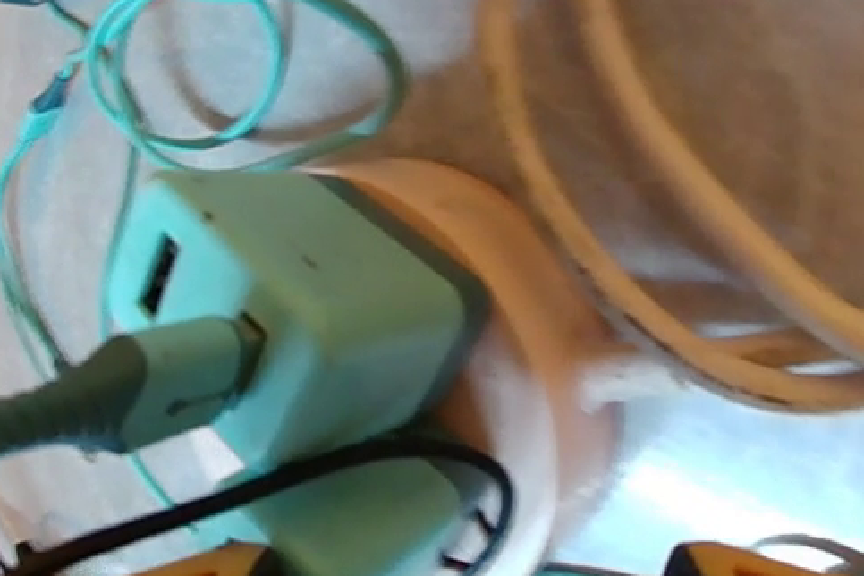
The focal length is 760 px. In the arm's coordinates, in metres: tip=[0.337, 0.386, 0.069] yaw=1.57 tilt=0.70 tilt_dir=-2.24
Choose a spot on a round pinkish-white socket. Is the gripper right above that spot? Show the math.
Round pinkish-white socket: pixel (528, 344)
Where the gripper would land: (654, 415)
Error right in the picture: about -0.009 m
Error up in the picture: about 0.022 m
Picture right, in the arm's axes = (cos(yaw), sin(yaw)) = (cos(1.57), sin(1.57)) = (0.001, 1.000)
Picture up, in the arm's axes = (-sin(yaw), cos(yaw)) = (-1.000, 0.001)
Move = error right * picture right + error up * picture up = -0.009 * (0.001, 1.000) + 0.022 * (-1.000, 0.001) = (-0.022, -0.009) m
New position = tip + move = (0.337, 0.386) + (-0.022, -0.009) = (0.315, 0.377) m
Distance to move = sqrt((-0.022)^2 + (-0.009)^2) = 0.024 m
Lined up (within 0.02 m)? 0.024 >= 0.02, so no
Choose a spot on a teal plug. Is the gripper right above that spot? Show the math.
Teal plug: pixel (306, 310)
Where the gripper would land: (654, 415)
Error right in the picture: about -0.018 m
Error up in the picture: about 0.034 m
Picture right, in the arm's axes = (cos(yaw), sin(yaw)) = (cos(1.57), sin(1.57)) = (0.001, 1.000)
Picture up, in the arm's axes = (-sin(yaw), cos(yaw)) = (-1.000, 0.001)
Move = error right * picture right + error up * picture up = -0.018 * (0.001, 1.000) + 0.034 * (-1.000, 0.001) = (-0.034, -0.018) m
New position = tip + move = (0.337, 0.386) + (-0.034, -0.018) = (0.303, 0.368) m
Distance to move = sqrt((-0.034)^2 + (-0.018)^2) = 0.038 m
Lined up (within 0.02 m)? 0.038 >= 0.02, so no
